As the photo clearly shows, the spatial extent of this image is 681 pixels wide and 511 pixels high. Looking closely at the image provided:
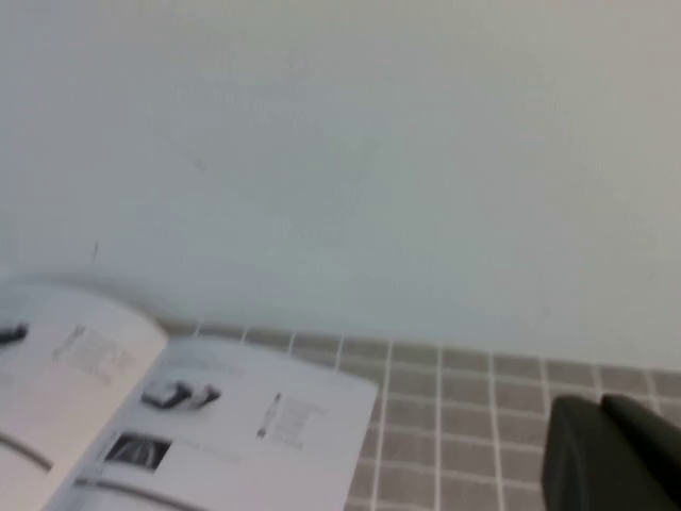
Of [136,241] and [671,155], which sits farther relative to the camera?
[136,241]

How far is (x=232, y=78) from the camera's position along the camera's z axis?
1.587 feet

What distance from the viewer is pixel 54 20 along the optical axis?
473 mm

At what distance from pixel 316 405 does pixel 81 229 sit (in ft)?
0.910

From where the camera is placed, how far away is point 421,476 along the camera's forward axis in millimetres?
517

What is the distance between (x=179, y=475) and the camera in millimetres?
495

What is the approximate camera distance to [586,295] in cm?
58.4

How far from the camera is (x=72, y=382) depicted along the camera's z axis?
54.0 cm

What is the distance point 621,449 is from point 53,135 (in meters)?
0.547

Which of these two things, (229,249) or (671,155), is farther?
(229,249)

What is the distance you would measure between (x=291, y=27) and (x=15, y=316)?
0.371m

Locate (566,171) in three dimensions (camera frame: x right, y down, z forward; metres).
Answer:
(0.180, -0.078, 0.499)

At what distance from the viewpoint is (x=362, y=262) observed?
590 mm

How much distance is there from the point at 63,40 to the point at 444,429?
439 mm

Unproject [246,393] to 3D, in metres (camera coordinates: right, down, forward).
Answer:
(-0.079, 0.108, 0.573)

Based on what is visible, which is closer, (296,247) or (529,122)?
(529,122)

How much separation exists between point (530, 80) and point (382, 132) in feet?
0.370

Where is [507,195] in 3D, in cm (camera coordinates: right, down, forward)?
(14.0, -6.3, 52.0)

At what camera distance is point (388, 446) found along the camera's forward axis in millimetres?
542

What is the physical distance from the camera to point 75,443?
506mm

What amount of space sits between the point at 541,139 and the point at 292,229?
22.3 centimetres
